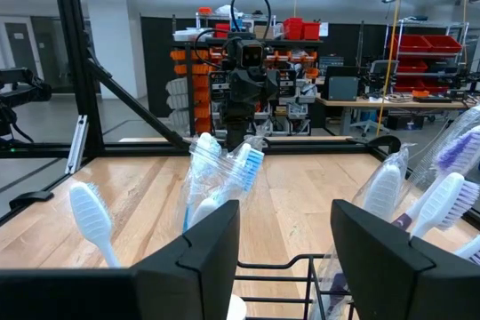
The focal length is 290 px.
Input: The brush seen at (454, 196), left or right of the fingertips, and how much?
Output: Laterally, the brush seen at (454, 196) lies away from the gripper tips by 8.9 cm right.
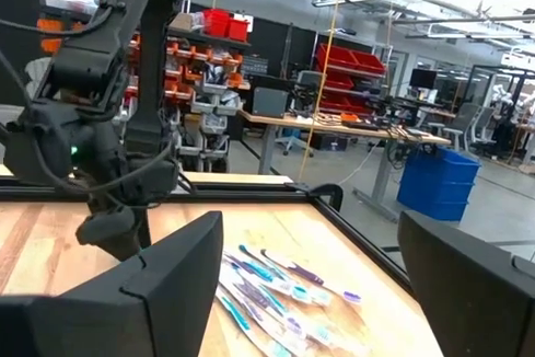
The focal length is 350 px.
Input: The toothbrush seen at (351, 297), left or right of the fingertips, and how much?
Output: Laterally, the toothbrush seen at (351, 297) lies away from the gripper tips by 9.7 cm right.
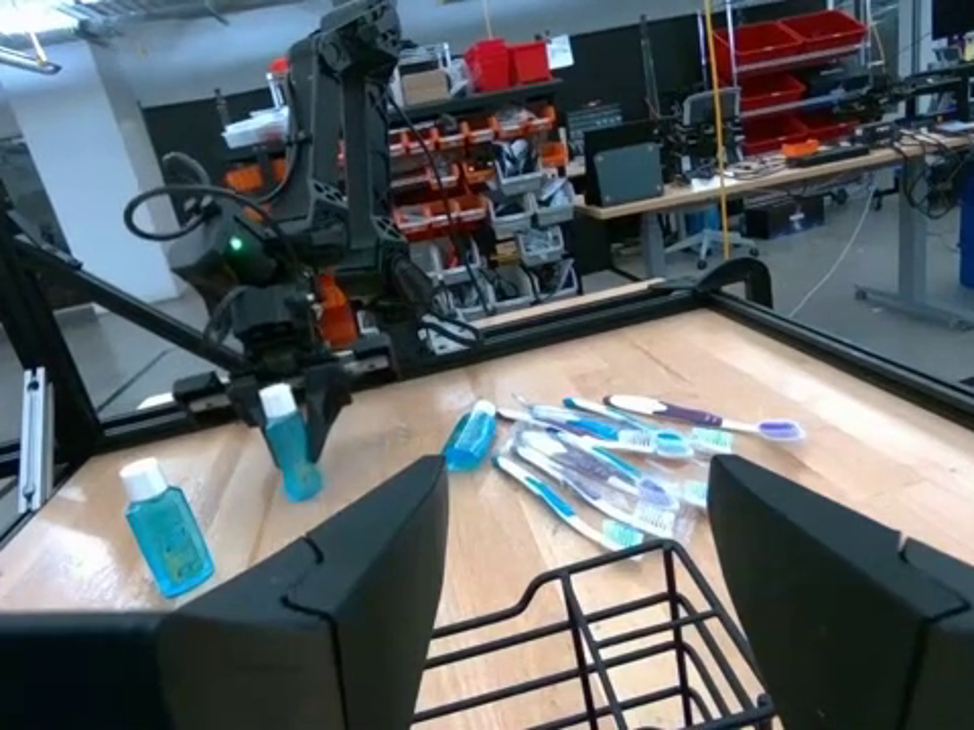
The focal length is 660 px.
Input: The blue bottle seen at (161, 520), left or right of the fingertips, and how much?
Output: Laterally, the blue bottle seen at (161, 520) lies away from the gripper tips by 23.8 cm left.
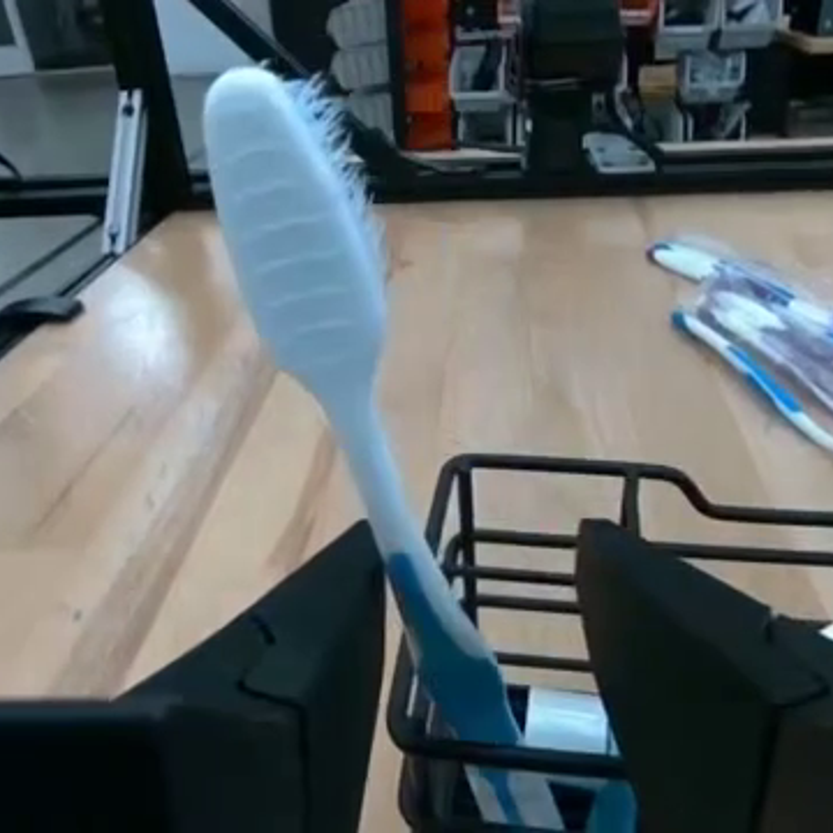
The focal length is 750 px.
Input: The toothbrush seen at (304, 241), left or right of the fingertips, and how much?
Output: Laterally, the toothbrush seen at (304, 241) lies away from the gripper tips by 2.2 cm left.
